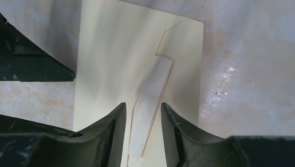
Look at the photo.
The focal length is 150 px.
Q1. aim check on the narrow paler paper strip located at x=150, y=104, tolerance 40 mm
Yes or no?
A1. yes

